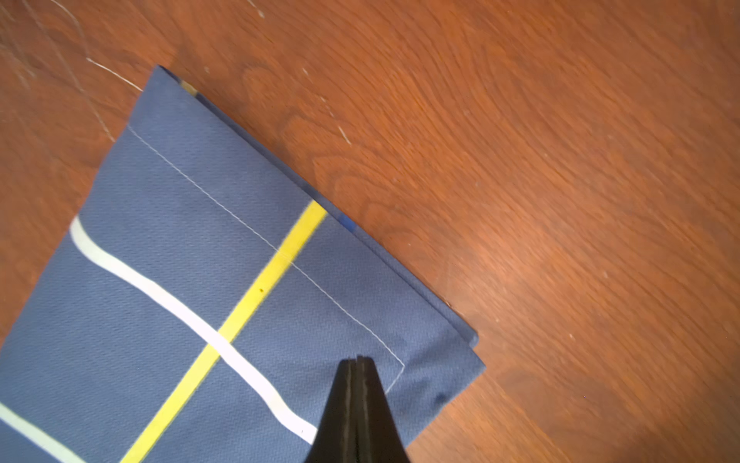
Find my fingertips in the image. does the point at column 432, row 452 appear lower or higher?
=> Lower
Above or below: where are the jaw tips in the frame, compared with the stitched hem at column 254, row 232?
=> Below
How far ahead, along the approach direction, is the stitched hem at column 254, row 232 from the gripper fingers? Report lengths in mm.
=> 62 mm
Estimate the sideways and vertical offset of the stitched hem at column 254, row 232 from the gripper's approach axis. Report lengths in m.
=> Left: 0.058 m / up: 0.023 m
